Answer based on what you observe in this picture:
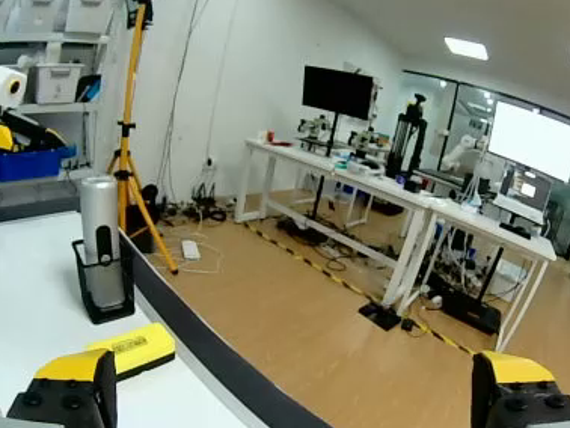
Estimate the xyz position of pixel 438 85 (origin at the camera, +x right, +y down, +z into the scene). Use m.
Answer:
(2.761, -2.360, 4.968)

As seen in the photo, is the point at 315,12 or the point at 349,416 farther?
the point at 315,12

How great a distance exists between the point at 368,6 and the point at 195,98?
8.751 ft

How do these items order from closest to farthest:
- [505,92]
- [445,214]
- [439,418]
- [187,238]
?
[439,418] < [445,214] < [187,238] < [505,92]

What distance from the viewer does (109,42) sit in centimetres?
150.6

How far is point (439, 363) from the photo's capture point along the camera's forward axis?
144.8 centimetres

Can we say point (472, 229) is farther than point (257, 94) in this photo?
No

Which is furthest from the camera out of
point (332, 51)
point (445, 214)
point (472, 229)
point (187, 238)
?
point (332, 51)

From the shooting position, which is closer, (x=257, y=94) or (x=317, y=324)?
(x=317, y=324)

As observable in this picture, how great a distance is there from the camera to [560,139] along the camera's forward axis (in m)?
1.353

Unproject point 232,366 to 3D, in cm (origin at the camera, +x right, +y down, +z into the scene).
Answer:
(-6.7, 19.3, 36.5)

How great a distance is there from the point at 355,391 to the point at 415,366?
40.9 centimetres

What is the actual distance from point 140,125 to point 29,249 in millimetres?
2186

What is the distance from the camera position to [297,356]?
141.8 cm

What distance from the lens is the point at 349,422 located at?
3.519ft

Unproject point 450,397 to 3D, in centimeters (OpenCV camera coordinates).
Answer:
(80.1, 89.4, 121.2)

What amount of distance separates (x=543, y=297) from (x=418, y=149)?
2583mm

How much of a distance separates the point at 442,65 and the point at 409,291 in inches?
189.71

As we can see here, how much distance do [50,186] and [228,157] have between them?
1830 mm

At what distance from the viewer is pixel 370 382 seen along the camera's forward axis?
130.5 cm

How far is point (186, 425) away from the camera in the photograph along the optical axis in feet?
0.866

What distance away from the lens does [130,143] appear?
7.755 ft

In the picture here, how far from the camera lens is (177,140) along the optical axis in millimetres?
2693
